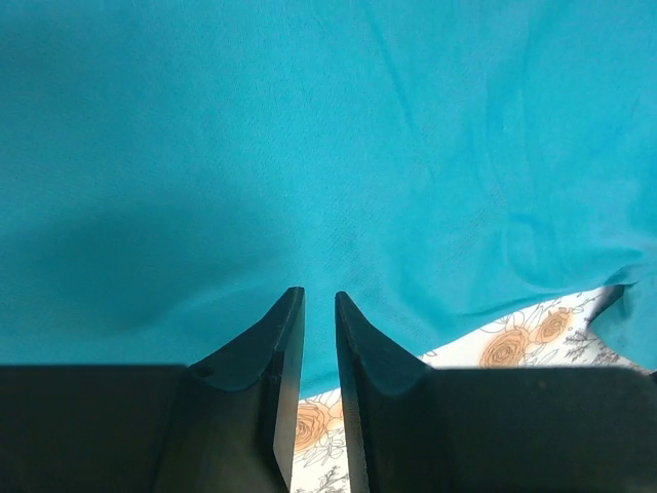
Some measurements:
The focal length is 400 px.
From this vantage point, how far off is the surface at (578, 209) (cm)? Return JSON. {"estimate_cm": 22.9}
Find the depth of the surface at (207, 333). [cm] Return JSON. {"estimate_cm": 17.8}
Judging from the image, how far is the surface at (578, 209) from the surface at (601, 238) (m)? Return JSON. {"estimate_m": 0.036}
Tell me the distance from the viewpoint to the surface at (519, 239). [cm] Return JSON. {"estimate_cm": 22.2}
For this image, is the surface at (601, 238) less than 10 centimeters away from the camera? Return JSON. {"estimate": false}
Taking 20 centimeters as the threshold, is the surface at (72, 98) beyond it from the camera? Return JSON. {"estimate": false}
